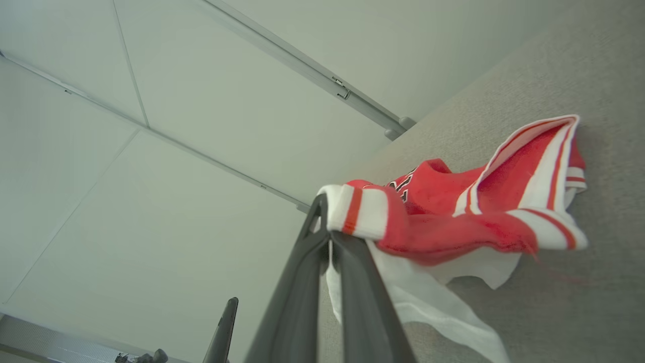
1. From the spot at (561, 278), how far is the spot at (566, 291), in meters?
0.008
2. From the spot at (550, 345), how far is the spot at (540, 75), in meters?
0.228
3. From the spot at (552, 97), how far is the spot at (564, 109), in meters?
0.021
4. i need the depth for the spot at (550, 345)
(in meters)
0.140
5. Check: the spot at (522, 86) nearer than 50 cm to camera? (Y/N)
Y
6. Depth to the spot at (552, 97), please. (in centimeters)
20.6
